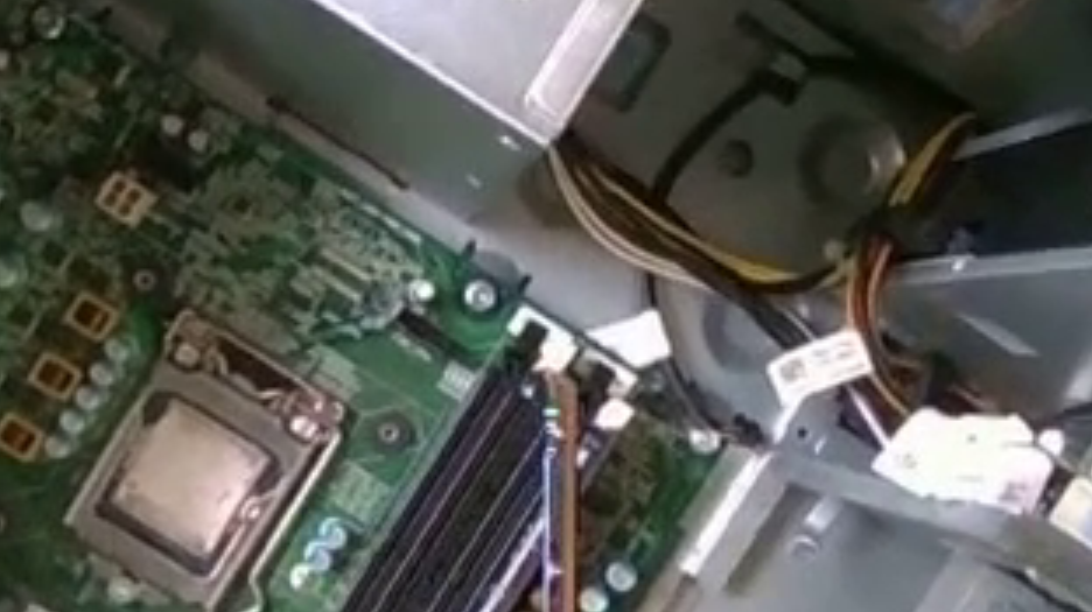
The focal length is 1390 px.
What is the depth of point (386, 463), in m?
0.37
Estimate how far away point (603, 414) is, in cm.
35.5
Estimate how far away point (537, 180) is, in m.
0.38
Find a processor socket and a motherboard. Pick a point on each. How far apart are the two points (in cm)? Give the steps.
Processor socket: pixel (194, 491), depth ≈ 36.1 cm
Motherboard: pixel (110, 501), depth ≈ 36.0 cm
Offset in the image plane ≈ 2.2 cm
Depth offset = 36.1 − 36.0 = 0.1 cm
Total distance = √(offset in the image plane² + depth offset²) = √(2.2² + 0.1²) = 2.2 cm
